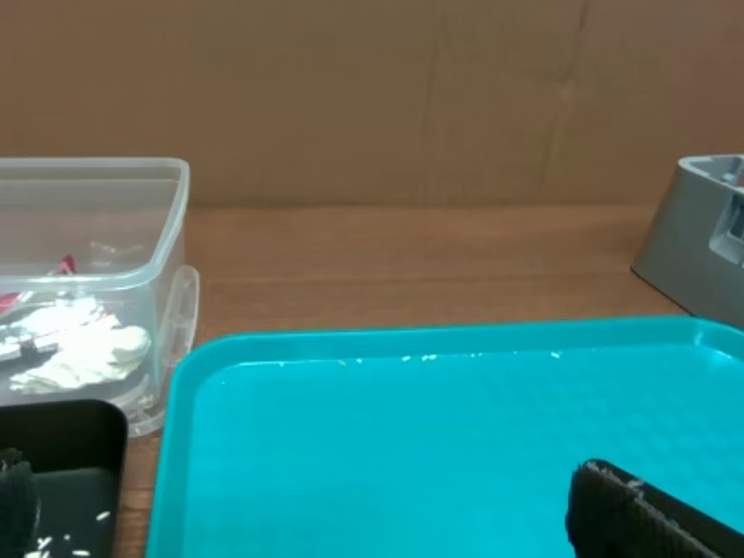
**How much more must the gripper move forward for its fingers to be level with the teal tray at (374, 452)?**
17.0 cm

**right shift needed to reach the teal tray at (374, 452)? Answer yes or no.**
yes

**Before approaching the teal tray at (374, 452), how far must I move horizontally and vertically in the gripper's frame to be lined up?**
4.0 cm right, then 15.1 cm down

